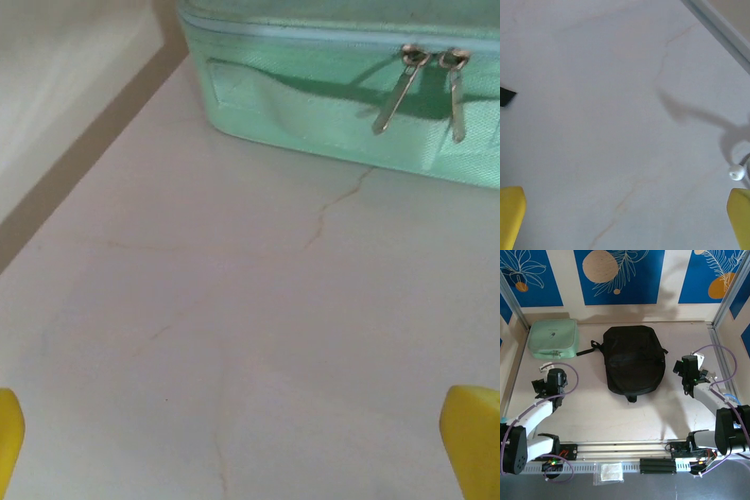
How far left or right of the fingertips is the mint green zip case located at (361, 117)? In cm, please. Answer in a sentence.
The lateral offset of the mint green zip case located at (361, 117) from the gripper fingertips is 6.7 centimeters right.
How far is the mint green zip case located at (361, 117) beyond where the jaws currently end, along the gripper axis? In cm, please. Answer in a sentence.
Along where the gripper points, the separation between its tips and the mint green zip case located at (361, 117) is 15.6 centimeters.
